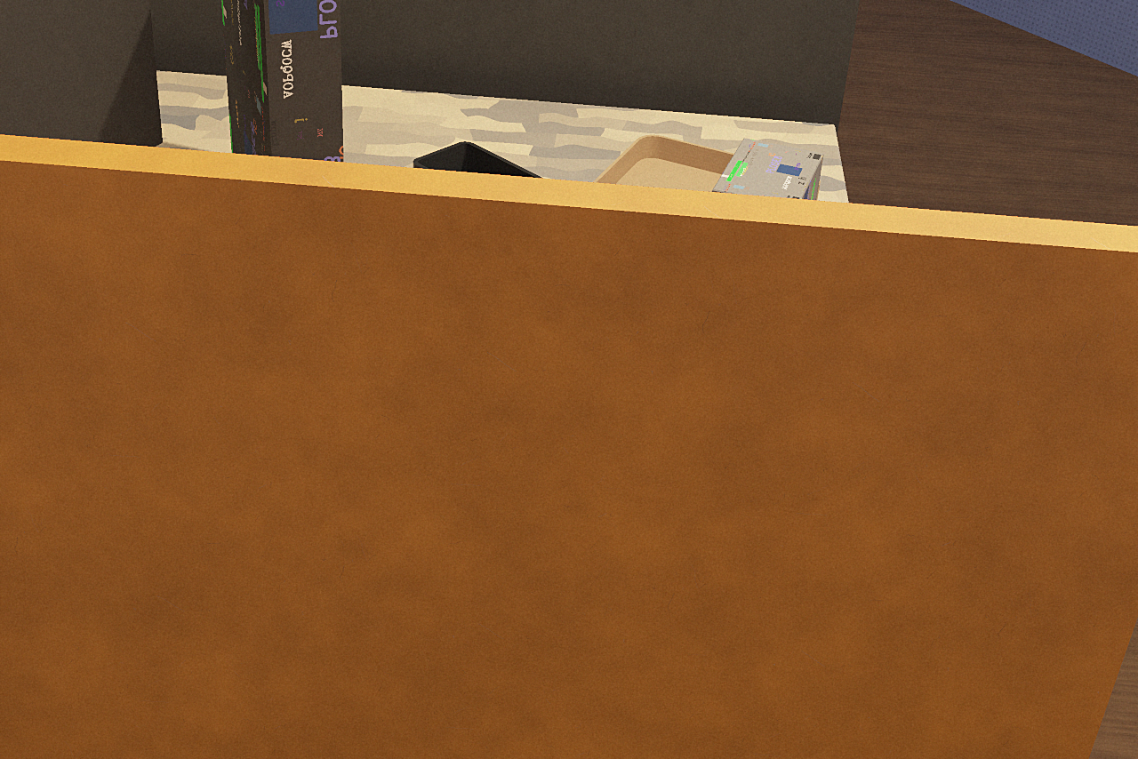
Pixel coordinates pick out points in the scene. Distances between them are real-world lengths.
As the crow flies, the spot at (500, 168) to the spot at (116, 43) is 0.35 metres.
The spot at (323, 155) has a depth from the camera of 1.25 metres.
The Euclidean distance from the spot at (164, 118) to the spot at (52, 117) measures 0.35 metres.
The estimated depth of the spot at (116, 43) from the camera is 1.22 metres.
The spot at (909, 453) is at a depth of 0.61 metres.
